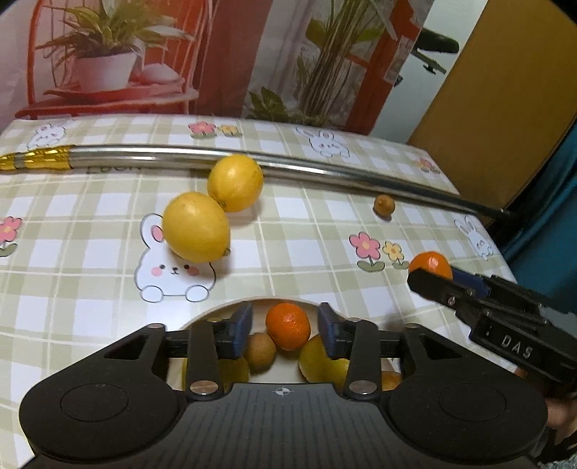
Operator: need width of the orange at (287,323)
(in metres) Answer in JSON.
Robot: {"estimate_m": 0.030}
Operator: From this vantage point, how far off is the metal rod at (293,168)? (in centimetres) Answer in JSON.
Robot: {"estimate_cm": 31.9}
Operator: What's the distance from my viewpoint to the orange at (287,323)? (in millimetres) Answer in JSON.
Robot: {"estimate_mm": 182}
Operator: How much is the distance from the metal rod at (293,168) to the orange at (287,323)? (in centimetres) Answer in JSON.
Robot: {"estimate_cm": 20.1}
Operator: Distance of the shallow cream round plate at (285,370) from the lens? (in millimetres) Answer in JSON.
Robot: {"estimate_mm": 191}
